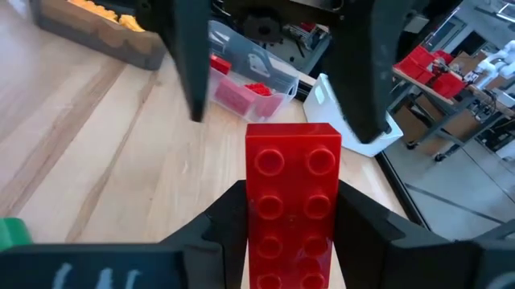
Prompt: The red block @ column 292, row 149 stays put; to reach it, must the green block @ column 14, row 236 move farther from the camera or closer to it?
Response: closer

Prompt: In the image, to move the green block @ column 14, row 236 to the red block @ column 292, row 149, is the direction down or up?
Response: up

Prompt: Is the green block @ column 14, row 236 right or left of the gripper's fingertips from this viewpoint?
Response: left

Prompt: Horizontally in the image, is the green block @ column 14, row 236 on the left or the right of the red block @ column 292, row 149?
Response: left

